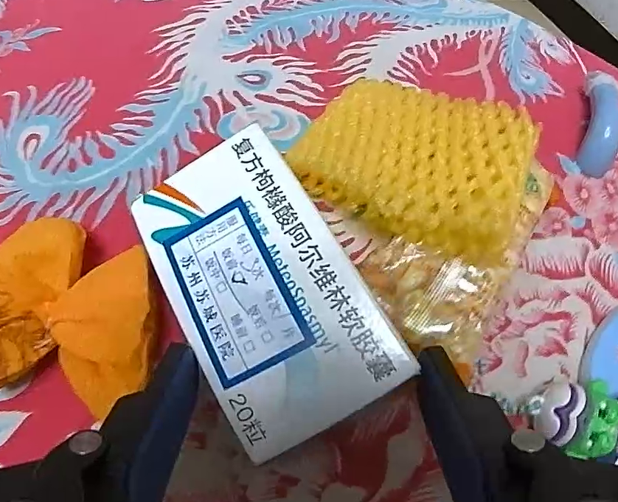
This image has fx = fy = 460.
range to the point at x=154, y=354:
13.1 centimetres
distance from camera to the point at x=348, y=351:
11.1 centimetres
distance the point at x=154, y=354 to the point at x=223, y=9:
19.0 centimetres
which nearer the point at x=223, y=9 vs the point at x=219, y=86:
the point at x=219, y=86
the point at x=47, y=63 minus the point at x=152, y=270 depth:
6.5 centimetres
the point at x=348, y=351 / the point at x=47, y=63 distance:
21.6 centimetres
depth to the point at x=377, y=143:
14.7 centimetres
